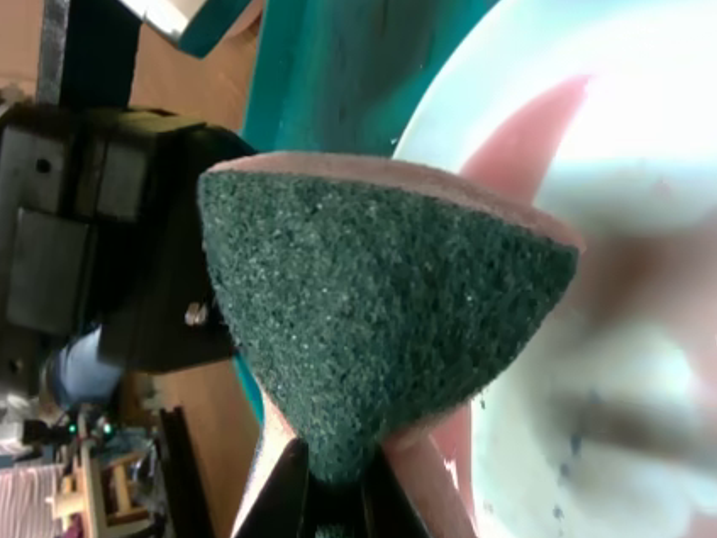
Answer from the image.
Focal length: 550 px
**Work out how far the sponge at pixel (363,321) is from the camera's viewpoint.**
roughly 8 cm

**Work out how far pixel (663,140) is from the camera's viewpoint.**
roughly 11 cm

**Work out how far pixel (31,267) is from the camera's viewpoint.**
roughly 11 cm

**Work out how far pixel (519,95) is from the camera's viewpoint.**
roughly 13 cm

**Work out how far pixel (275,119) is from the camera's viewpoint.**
roughly 27 cm

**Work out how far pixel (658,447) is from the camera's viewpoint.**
roughly 11 cm

